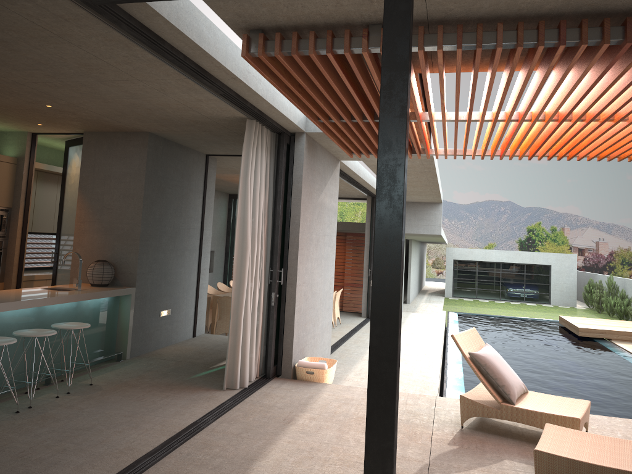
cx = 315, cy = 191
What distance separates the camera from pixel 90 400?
515 cm

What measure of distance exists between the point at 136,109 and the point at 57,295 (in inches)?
84.6

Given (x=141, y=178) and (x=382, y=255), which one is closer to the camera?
(x=382, y=255)

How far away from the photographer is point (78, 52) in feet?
13.7

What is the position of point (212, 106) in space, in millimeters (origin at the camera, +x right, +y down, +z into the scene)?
(-1074, -881, 5668)

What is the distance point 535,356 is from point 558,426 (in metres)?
6.71

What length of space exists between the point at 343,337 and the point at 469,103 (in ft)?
25.8

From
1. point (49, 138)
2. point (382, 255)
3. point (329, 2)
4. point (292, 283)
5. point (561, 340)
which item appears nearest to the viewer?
point (382, 255)

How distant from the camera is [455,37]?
322 cm

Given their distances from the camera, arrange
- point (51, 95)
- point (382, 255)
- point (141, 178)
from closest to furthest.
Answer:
1. point (382, 255)
2. point (51, 95)
3. point (141, 178)

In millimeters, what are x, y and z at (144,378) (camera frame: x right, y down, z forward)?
(-1899, 2079, 6049)

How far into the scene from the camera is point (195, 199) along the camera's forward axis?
28.3 feet

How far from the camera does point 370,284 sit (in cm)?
1451

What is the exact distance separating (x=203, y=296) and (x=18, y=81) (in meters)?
4.89

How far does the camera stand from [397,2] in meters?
2.46

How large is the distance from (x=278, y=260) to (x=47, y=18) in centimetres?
376

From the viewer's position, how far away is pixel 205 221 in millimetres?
8990

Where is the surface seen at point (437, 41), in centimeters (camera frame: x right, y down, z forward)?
(71, -88, 320)

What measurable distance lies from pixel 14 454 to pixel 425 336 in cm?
953

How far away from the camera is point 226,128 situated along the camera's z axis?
6.74 m

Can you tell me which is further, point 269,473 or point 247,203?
point 247,203

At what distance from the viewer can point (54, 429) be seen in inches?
172

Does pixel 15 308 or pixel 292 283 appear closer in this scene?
pixel 15 308
